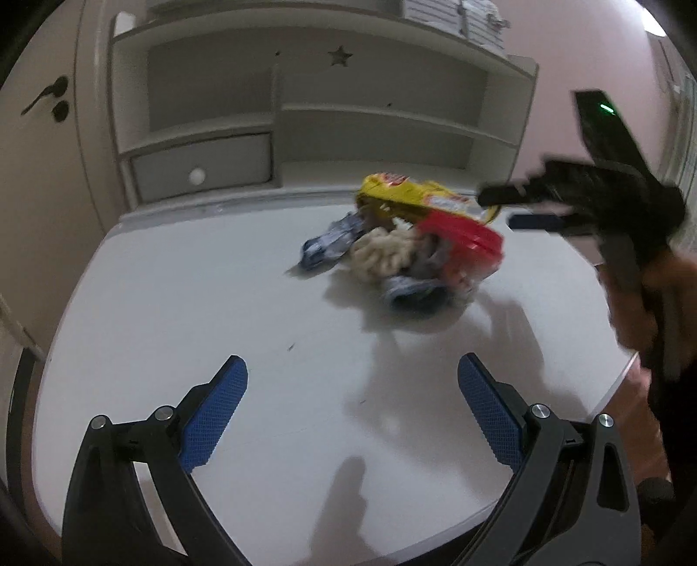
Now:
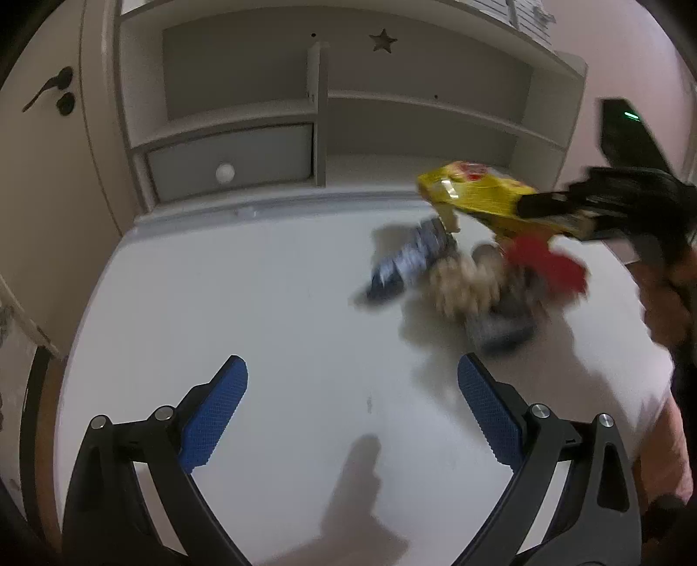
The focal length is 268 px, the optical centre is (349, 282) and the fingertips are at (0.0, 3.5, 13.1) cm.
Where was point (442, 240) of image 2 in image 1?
[367, 222]
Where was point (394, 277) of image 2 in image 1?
[320, 250]
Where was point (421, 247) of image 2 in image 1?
[346, 225]
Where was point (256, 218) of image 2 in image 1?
[222, 214]
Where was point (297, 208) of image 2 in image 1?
[257, 205]
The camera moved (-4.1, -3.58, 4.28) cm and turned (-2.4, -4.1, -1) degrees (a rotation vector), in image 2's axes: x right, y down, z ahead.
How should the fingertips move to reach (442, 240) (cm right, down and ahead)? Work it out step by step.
In image 1: (367, 222)
Lens distortion: too large to triangulate
Depth ~ 21.6 cm
Right of the camera ~ 7.9 cm
Down from the camera ~ -3.6 cm
From the fingertips = (right, down, depth) - fingertips = (7.9, -3.6, 21.6) - (0.0, 3.5, 13.1) = (7.9, -7.1, 8.5) cm
Would closing now pinch that exact spot? no
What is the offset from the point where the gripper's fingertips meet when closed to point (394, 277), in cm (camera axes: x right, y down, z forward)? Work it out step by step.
In image 1: (320, 250)
Lens distortion: small
With the camera's turn undone = (320, 250) rotated by (2.4, 4.1, 1) degrees = (340, 238)
Disparity in x = 340 - 394 = -54 px
Pixels from centre = 340 - 349 = -9 px
Depth = (focal length * move right - pixels from centre * move ahead) / disparity = (268 * (-4.1) - (-9) * 4.28) / (-54) = (-1098.8 - (-38.52)) / (-54) = -1060.28 / (-54) = 19.6 cm
Right of the camera = (x - centre x) * depth / focal length = (394 - 349) * 19.6 / 268 = 3.3 cm
Down from the camera = (y - centre y) * depth / focal length = (277 - 282) * 19.6 / 268 = -0.4 cm
From the fingertips = (right, down, depth) - fingertips = (3.3, -0.4, 19.6) - (0.0, 3.5, 13.1) = (3.3, -3.9, 6.5) cm
Would closing now pinch that exact spot? no
